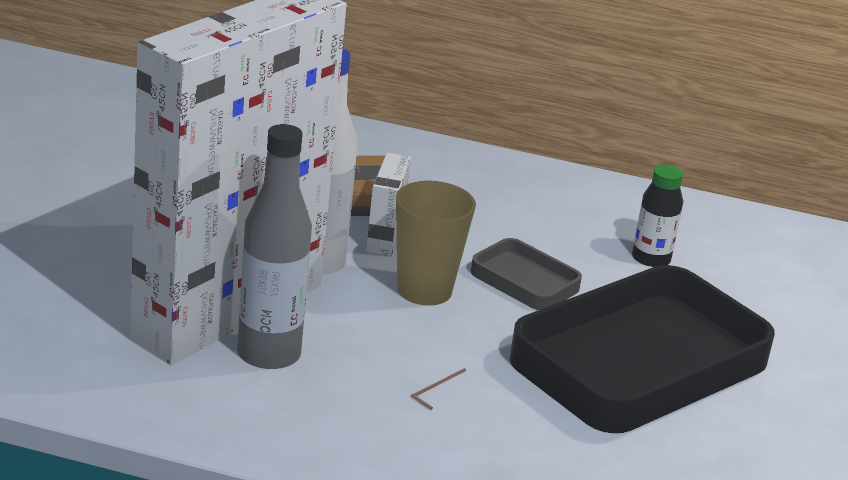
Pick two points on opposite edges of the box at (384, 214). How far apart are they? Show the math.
True size ≈ 10.6 cm
Endpoints: (377, 253), (396, 154)
Size in the image = sqrt((396 - 377)^2 + (253 - 154)^2) = 101 px
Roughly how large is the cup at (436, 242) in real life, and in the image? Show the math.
True size ≈ 12.2 cm
Endpoints: (436, 181), (436, 304)
Size in the image = 304 - 181 = 123 px
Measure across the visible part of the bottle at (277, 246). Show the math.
True size ≈ 5.8 cm
Endpoints: (244, 243), (309, 249)
Size in the image = sqrt((309 - 244)^2 + (249 - 243)^2) = 65 px
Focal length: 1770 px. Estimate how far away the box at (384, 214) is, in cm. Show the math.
Depth = focal length * true size / size in the image = 1770 * 10.6 / 101 = 185.8 cm
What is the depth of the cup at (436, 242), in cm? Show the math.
Depth = focal length * true size / size in the image = 1770 * 12.2 / 123 = 175.6 cm
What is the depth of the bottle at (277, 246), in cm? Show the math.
Depth = focal length * true size / size in the image = 1770 * 5.8 / 65 = 157.9 cm
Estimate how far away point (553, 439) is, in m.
1.588
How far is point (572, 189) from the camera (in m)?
1.991
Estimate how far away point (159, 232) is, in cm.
156.5
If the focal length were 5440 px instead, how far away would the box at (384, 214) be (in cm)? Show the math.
Depth = focal length * true size / size in the image = 5440 * 10.6 / 101 = 570.9 cm
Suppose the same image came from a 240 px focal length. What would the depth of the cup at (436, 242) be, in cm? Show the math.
Depth = focal length * true size / size in the image = 240 * 12.2 / 123 = 23.8 cm
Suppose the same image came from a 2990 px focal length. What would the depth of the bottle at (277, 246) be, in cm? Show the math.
Depth = focal length * true size / size in the image = 2990 * 5.8 / 65 = 266.8 cm
